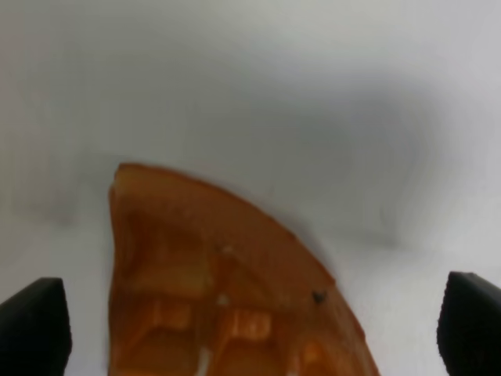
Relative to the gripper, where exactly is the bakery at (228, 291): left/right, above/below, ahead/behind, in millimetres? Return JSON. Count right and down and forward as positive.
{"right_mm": -8, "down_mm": -5, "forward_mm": -1}
